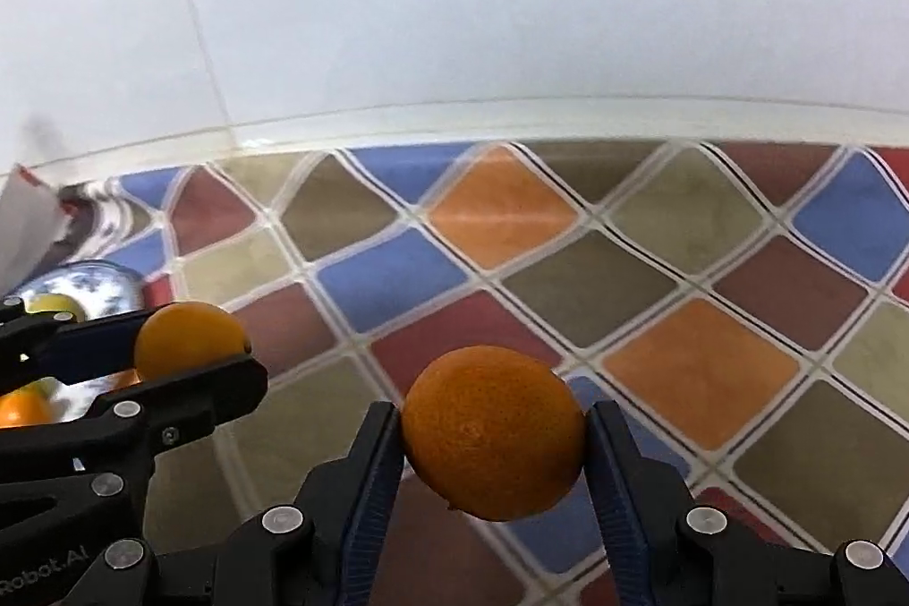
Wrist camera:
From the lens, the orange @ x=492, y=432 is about 0.102 m away.
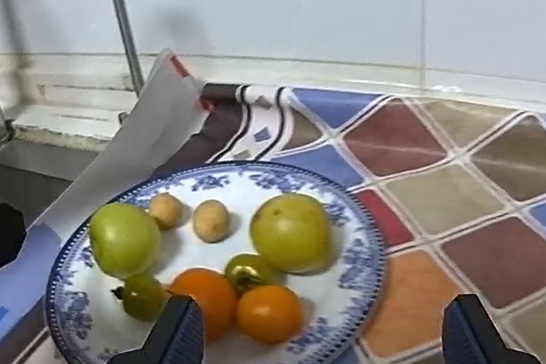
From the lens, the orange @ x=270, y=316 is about 0.267 m away.
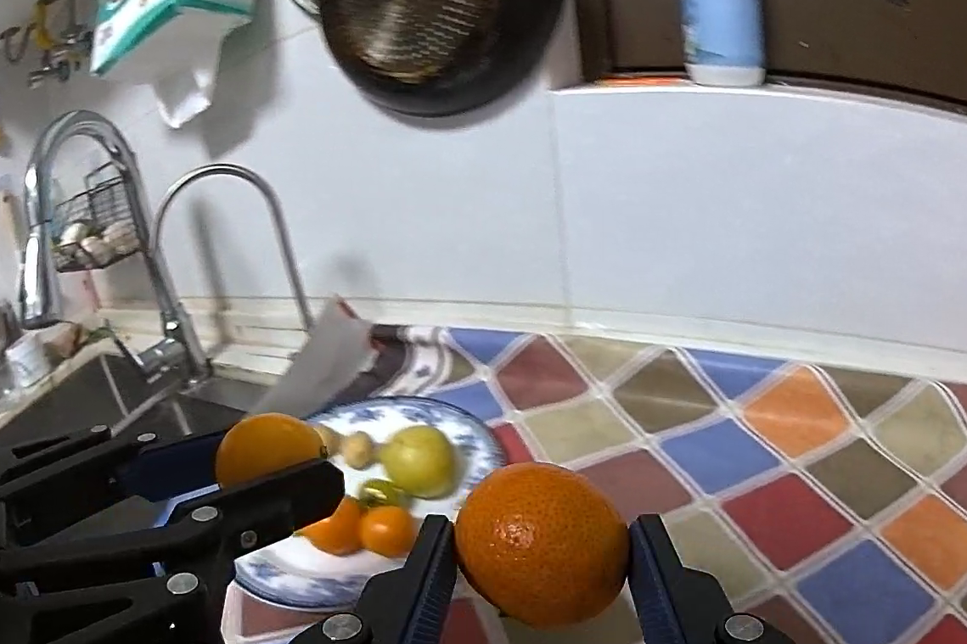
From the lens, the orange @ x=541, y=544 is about 0.103 m away.
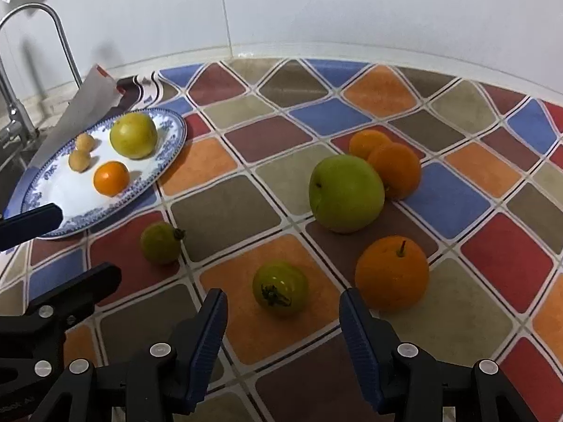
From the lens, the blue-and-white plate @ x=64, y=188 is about 0.255 m away.
